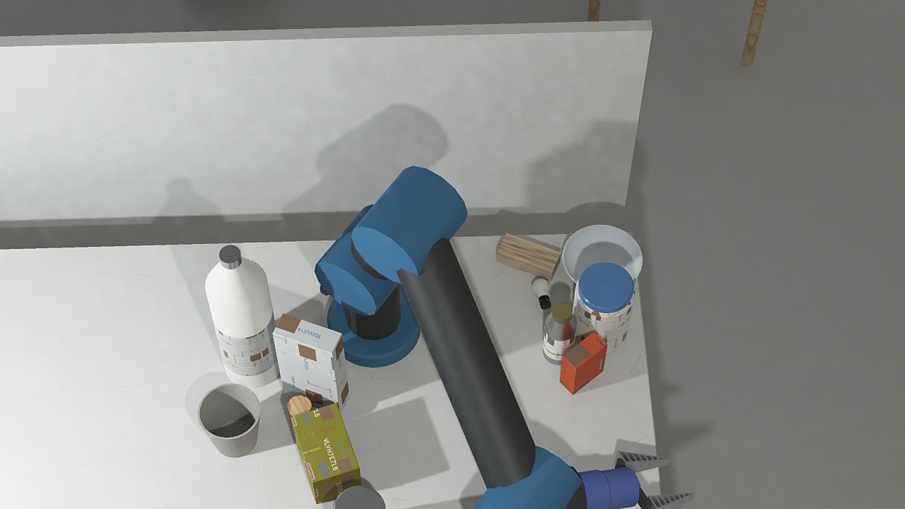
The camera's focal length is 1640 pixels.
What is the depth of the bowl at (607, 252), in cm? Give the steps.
Actual size ≈ 12.4 cm
Opposite edges: (562, 254), (640, 252)
Apparent size = √((640 - 562)² + (254 - 252)²) = 78 px
Depth = focal length · actual size / apparent size = 1640 · 12.4 / 78 = 260.7 cm
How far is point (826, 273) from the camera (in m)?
3.594
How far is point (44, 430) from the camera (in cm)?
245.2
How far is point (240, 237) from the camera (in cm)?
286.8
